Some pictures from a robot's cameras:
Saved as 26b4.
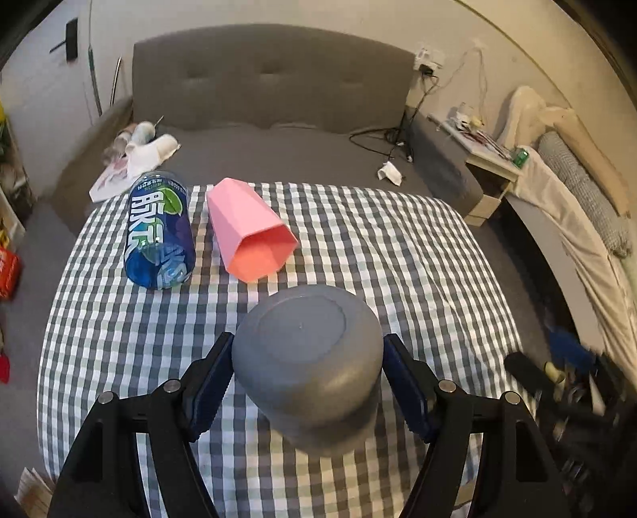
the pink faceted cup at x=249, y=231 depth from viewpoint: 0.18 m.
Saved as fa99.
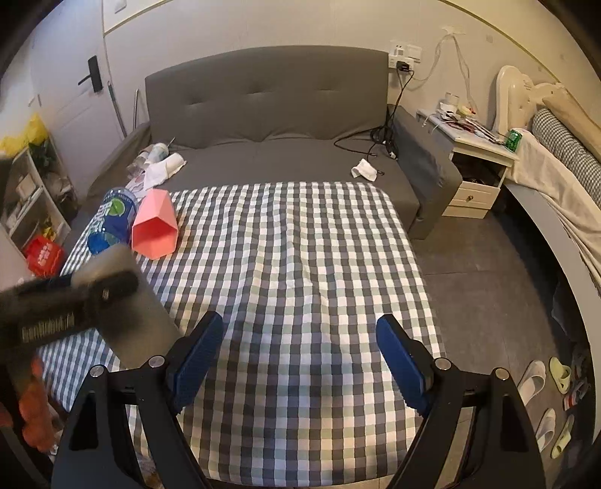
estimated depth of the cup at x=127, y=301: 0.14 m.
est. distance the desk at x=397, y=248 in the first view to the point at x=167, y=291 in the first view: 0.26 m.
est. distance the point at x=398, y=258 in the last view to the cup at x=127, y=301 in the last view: 0.28 m.
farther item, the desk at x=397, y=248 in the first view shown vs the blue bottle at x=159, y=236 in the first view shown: The desk.
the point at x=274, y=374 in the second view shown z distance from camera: 0.18 m.
